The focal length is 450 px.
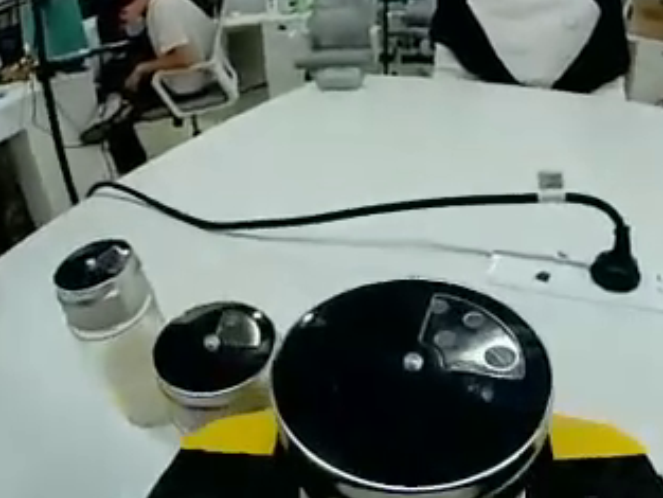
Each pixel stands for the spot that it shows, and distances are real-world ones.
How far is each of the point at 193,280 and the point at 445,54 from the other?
0.810m

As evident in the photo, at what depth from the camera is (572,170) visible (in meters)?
0.413

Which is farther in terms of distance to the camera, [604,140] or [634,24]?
[634,24]

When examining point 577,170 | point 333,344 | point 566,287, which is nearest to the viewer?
point 333,344

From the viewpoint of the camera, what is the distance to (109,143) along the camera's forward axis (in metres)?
1.913

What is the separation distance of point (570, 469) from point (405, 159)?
0.423 meters

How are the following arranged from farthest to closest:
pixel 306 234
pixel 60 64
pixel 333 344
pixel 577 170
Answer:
pixel 60 64 > pixel 577 170 > pixel 306 234 > pixel 333 344

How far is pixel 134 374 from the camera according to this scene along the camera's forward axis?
191mm

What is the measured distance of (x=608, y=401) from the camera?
183mm

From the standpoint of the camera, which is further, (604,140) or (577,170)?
(604,140)

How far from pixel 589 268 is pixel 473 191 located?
0.144 metres

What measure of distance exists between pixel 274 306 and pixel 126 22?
6.652 ft

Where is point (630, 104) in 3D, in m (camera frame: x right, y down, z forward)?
(0.519, -0.252, 0.629)

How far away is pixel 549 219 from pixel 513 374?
0.301 meters

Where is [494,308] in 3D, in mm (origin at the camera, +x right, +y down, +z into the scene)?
(34, 13, 90)

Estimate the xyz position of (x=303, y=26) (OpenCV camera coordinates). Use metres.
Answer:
(-0.243, -1.554, 2.884)

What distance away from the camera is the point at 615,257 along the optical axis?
0.249 metres

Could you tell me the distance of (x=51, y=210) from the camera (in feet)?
5.436

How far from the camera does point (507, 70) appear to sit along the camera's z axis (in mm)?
862

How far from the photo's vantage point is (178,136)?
2177mm

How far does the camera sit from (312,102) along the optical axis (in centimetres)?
70.6

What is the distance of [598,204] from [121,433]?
0.304m
